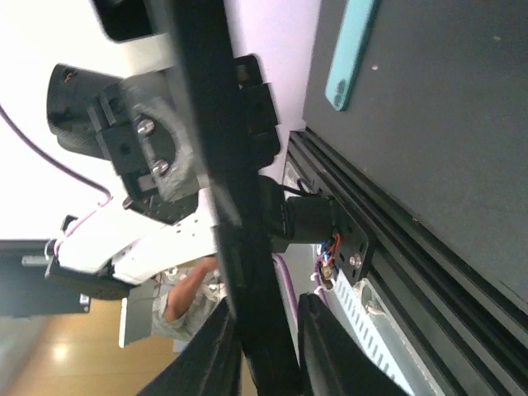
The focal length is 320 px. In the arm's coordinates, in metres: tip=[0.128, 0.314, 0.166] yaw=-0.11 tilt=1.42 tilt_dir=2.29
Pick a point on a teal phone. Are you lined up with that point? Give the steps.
Teal phone: pixel (358, 16)
Going straight down, the gripper lands: right of the image
Gap right in the image: about -0.182 m
Gap up in the image: about 0.322 m
Image right, in the arm's axes = (cos(yaw), sin(yaw)) = (cos(-0.11), sin(-0.11)) = (0.994, -0.110)
Image up, in the arm's axes = (-sin(yaw), cos(yaw)) = (0.110, 0.994)
Move = gap right * image right + gap up * image up = -0.182 * (0.994, -0.110) + 0.322 * (0.110, 0.994) = (-0.145, 0.340) m
New position = tip + move = (0.128, 0.314) + (-0.145, 0.340) = (-0.017, 0.654) m
Length of the move = sqrt((-0.145)^2 + 0.340^2) = 0.370 m
Lined up (within 0.02 m)? 0.370 >= 0.02, so no
